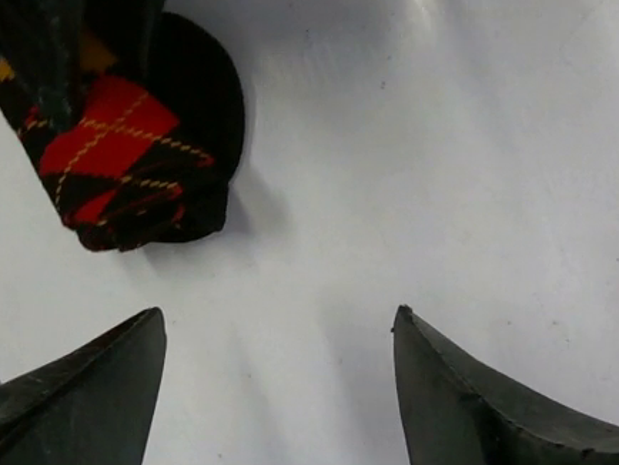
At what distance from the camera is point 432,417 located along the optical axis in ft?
0.350

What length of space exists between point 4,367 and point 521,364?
236 mm

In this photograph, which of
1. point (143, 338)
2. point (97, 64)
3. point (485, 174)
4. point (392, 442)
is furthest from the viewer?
point (392, 442)

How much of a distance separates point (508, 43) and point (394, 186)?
6.7 cm

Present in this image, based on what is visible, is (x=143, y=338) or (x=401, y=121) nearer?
(x=143, y=338)

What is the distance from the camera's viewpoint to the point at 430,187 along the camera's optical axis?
0.732ft

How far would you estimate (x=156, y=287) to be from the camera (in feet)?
0.808

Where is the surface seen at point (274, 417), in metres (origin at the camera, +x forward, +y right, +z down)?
(0.246, -0.016, 0.082)

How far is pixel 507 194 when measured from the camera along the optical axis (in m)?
0.219

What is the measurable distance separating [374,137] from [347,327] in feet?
0.258

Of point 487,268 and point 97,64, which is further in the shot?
point 487,268

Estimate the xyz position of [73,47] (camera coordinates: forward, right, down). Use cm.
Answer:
(17.1, -7.2, -5.6)

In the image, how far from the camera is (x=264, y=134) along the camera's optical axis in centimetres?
23.0

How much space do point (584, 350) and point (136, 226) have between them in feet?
0.590

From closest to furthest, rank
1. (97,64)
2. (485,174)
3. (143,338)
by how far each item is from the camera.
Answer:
(143,338) < (97,64) < (485,174)

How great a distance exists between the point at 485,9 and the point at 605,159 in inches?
2.82

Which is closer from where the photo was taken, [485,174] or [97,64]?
[97,64]

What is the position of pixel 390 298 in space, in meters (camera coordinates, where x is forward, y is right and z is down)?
(0.232, 0.033, 0.027)

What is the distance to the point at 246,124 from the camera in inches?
9.05

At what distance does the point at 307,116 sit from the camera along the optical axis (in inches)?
8.91

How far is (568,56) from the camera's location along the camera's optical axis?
210mm

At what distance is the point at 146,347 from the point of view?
0.435 feet
